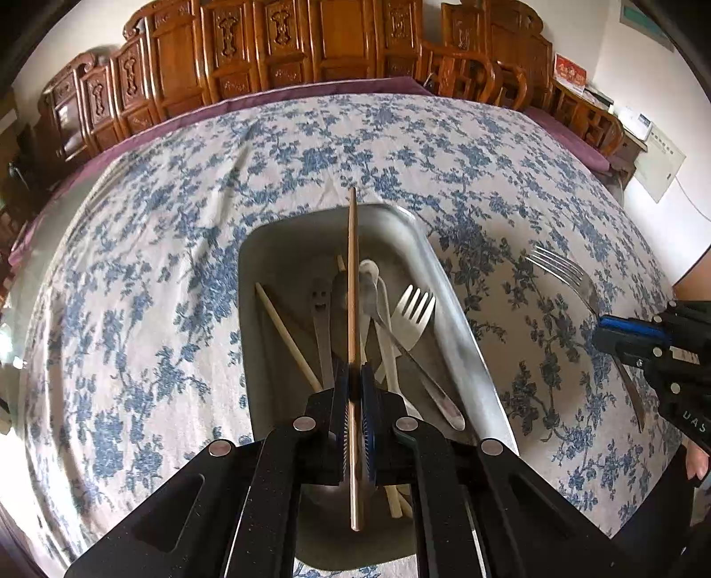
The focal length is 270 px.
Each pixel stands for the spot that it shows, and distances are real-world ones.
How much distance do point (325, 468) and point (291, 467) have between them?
0.036ft

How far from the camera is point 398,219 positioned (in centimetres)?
18.7

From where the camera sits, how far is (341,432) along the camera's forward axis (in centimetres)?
7.9

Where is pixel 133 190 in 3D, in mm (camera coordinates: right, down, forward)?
(-353, -179, 302)

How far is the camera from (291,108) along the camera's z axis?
0.416 m

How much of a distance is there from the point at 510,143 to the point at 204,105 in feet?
3.776

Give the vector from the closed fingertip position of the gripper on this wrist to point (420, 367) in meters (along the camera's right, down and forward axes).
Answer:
(0.045, 0.010, 0.049)

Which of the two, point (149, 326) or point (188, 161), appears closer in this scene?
point (149, 326)

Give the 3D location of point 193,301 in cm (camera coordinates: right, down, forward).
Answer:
(-13.8, -0.1, 20.6)

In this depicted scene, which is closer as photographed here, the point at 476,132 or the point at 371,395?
the point at 371,395

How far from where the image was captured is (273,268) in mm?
199

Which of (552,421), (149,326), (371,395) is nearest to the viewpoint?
(371,395)

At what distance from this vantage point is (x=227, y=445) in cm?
6.8

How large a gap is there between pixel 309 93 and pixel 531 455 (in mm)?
1085

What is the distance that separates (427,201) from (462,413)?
0.211 m

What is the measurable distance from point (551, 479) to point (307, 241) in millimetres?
264

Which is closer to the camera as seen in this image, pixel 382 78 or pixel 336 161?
pixel 336 161

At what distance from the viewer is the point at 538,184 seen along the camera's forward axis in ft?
1.026

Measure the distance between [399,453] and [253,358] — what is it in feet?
0.331

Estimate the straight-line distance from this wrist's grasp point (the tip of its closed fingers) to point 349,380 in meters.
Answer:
0.022

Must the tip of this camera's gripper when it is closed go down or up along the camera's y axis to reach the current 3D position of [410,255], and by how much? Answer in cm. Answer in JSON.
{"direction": "up", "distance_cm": 6.9}

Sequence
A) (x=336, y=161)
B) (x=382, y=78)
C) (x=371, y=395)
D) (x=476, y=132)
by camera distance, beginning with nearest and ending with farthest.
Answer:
(x=371, y=395) < (x=336, y=161) < (x=476, y=132) < (x=382, y=78)

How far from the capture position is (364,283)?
19.5 centimetres

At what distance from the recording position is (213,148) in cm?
34.4

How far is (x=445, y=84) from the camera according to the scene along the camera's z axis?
27.95 inches

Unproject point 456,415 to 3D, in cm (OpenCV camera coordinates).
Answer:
(6.6, 7.4, 15.9)

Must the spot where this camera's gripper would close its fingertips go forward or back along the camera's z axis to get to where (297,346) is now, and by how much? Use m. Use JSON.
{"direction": "forward", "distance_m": 0.054}
